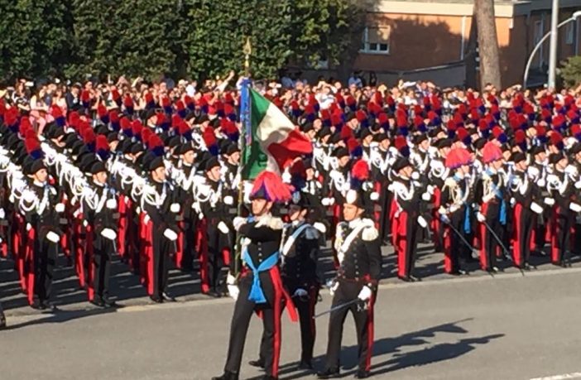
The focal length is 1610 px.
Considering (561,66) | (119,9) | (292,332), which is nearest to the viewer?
(292,332)

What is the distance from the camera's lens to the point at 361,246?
13406mm

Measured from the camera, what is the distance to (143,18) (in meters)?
35.8

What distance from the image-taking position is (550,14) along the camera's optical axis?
56125 mm

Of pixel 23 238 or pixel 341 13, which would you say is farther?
pixel 341 13

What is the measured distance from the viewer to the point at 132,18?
35.8m

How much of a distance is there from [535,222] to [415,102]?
6990mm

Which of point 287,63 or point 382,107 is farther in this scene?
point 287,63

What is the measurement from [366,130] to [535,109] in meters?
6.45

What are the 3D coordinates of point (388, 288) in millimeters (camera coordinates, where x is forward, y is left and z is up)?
(18719, -1139, -1144)

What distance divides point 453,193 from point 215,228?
354 cm

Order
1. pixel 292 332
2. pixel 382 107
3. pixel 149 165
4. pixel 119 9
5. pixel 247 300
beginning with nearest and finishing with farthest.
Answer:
pixel 247 300, pixel 292 332, pixel 149 165, pixel 382 107, pixel 119 9

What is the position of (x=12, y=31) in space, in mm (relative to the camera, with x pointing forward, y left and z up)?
(34125, 5896, 3347)

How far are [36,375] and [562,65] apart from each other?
39.9 meters

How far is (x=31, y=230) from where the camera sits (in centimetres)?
1675

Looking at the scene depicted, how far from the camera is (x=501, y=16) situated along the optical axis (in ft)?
174

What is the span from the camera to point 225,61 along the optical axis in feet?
121

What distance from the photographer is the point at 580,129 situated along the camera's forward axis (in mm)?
24469

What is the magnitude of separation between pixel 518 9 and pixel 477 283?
3526 cm

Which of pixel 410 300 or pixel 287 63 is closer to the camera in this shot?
pixel 410 300

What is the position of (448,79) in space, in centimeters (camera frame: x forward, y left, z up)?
(4972, -489, 340)

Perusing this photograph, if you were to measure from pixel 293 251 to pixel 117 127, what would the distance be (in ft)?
29.4

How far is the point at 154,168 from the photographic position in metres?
17.7
